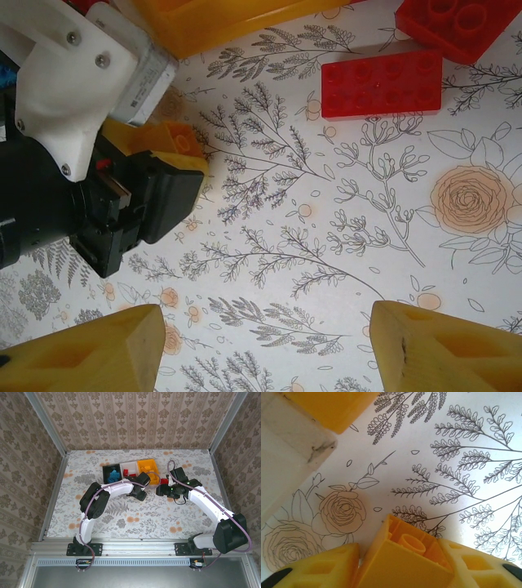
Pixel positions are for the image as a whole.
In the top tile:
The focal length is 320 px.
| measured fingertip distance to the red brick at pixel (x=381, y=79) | 6 in. |
